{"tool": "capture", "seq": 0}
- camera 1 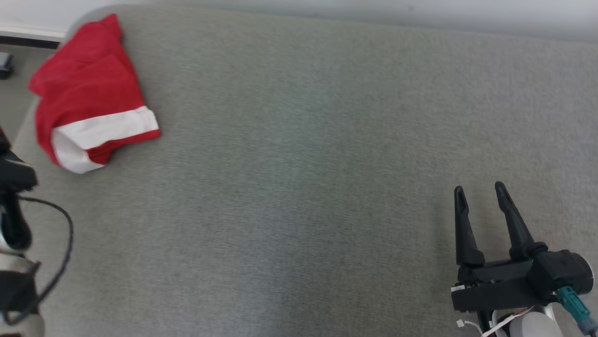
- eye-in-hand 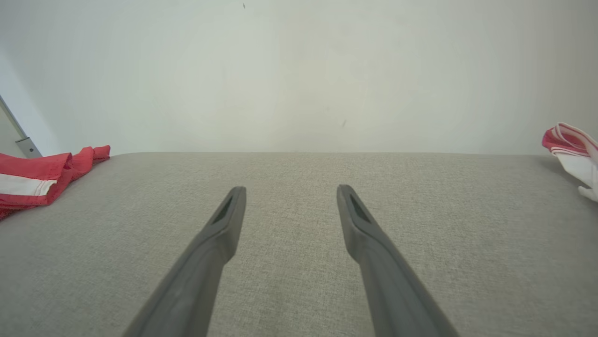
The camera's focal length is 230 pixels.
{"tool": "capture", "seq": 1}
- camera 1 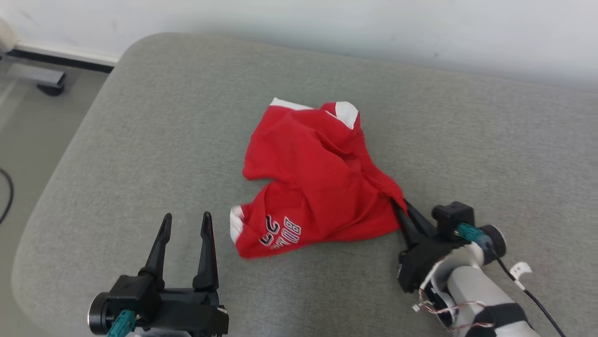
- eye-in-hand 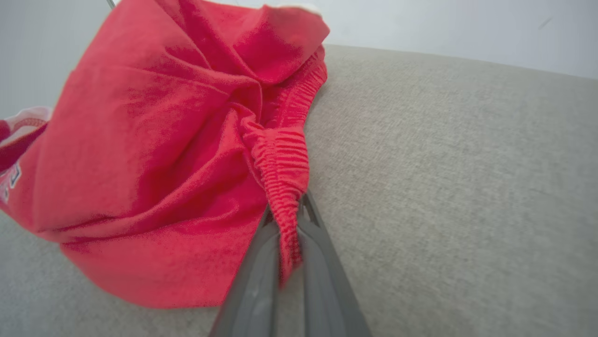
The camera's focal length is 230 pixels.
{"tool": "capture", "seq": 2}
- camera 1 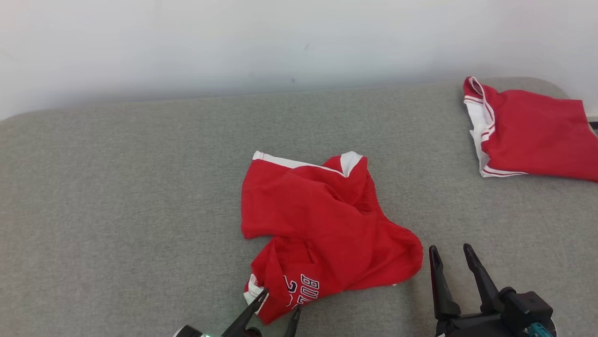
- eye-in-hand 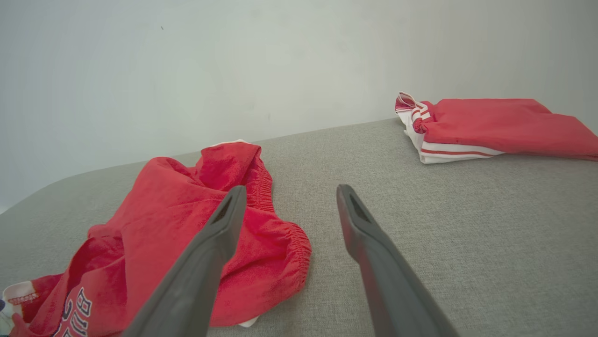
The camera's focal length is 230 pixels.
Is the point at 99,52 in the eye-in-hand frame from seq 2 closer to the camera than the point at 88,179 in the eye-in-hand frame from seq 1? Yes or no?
no
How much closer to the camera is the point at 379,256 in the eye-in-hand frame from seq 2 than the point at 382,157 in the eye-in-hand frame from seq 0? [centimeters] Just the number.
25.4
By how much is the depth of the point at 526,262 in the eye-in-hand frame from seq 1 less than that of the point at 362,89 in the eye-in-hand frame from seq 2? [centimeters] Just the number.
47.3
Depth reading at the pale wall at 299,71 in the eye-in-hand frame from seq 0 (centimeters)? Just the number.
47.7
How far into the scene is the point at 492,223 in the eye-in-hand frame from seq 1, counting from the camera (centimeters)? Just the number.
9.4
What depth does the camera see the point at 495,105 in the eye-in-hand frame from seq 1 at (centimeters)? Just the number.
14.3
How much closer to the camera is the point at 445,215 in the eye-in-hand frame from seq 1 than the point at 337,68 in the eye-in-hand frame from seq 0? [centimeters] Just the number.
35.4
